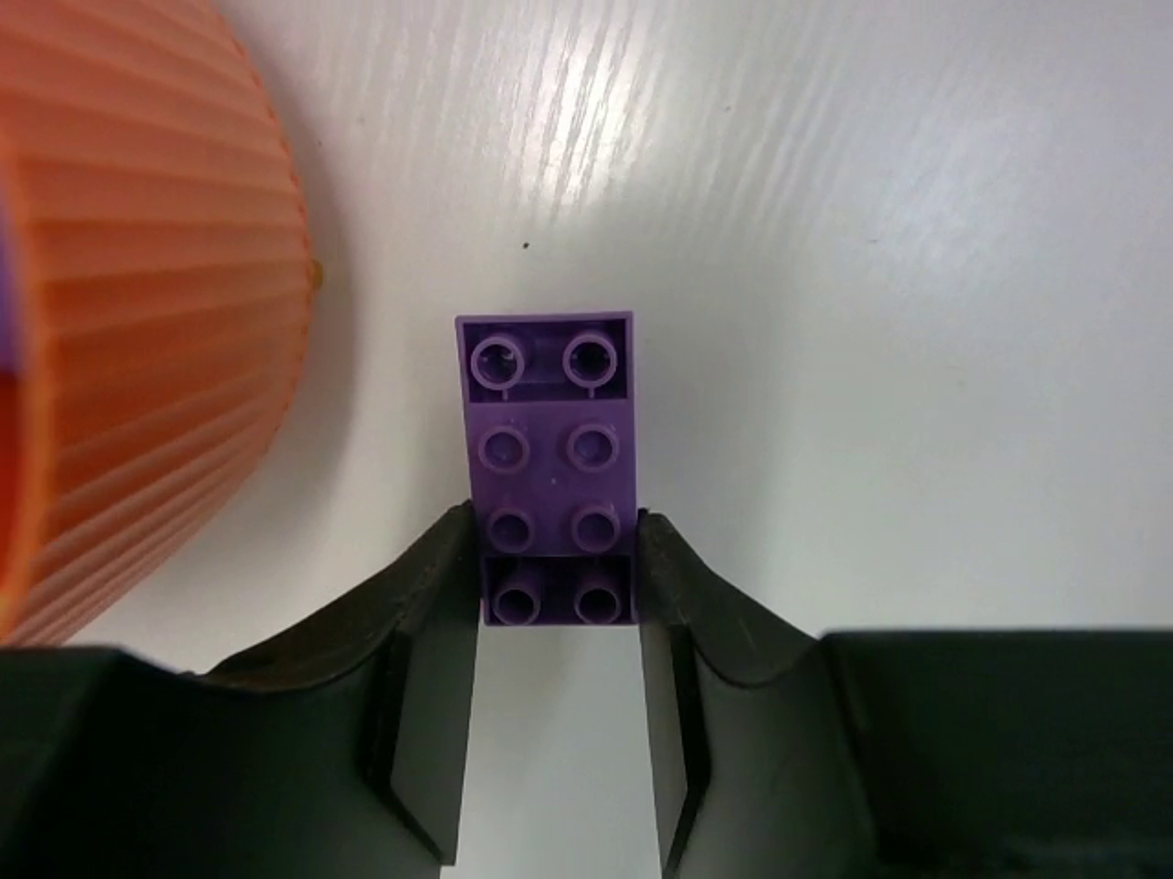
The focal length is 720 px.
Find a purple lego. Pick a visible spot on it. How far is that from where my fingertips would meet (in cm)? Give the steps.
Where the fingertips would meet: at (560, 529), depth: about 14.9 cm
Purple lego: at (547, 385), depth: about 13.4 cm
Ahead = object depth - fingertip depth = 13.4 - 14.9 = -1.5 cm
Right of the fingertips: about -0.2 cm
Down from the fingertips: about -2.9 cm
Straight-line distance = sqrt(ahead^2 + right^2 + down^2) = sqrt((-1.5)^2 + (-0.2)^2 + (-2.9)^2) = 3.3 cm
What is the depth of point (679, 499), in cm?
17.1
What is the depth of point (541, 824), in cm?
19.9
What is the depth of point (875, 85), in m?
0.146
